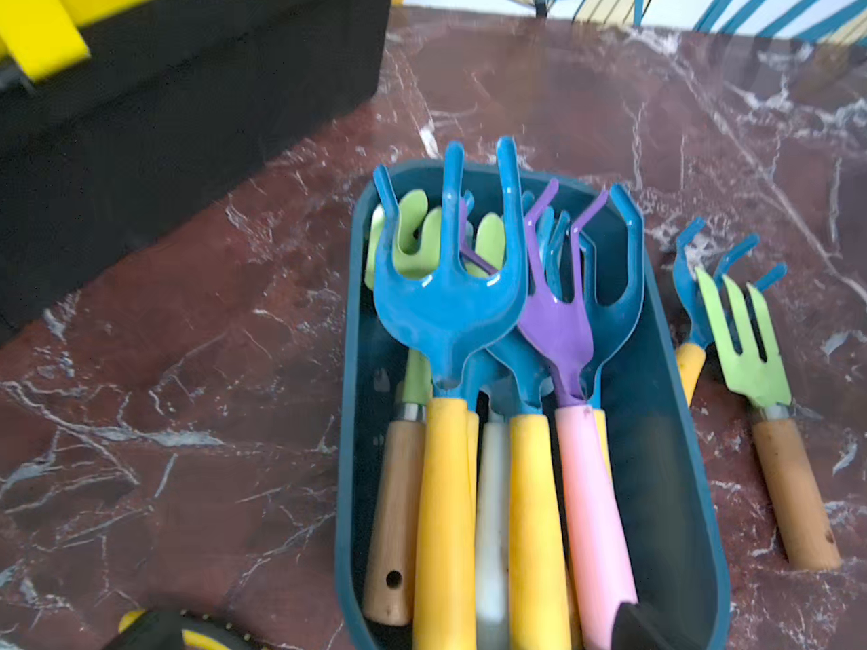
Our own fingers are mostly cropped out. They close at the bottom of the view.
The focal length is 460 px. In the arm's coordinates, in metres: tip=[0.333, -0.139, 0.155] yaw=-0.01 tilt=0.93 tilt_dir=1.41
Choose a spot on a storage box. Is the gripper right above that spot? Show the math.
Storage box: at (663, 497)
Where the gripper would land: (355, 614)
Gap right in the image ≈ 0.152 m
Gap up in the image ≈ 0.047 m
Image right, in the arm's axes = (cos(yaw), sin(yaw)) = (cos(-0.01), sin(-0.01)) = (1.000, -0.010)
Image up, in the arm's axes = (-sin(yaw), cos(yaw)) = (0.010, 1.000)
Move = gap right × image right + gap up × image up = 0.152 × (1.000, -0.010) + 0.047 × (0.010, 1.000) = (0.152, 0.045) m
Goal = tip + move = (0.333, -0.139) + (0.152, 0.045) = (0.485, -0.094) m
Length of the move = √(0.152² + 0.045²) = 0.159 m
Lined up (within 0.02 m)? 0.159 ≥ 0.02, so no
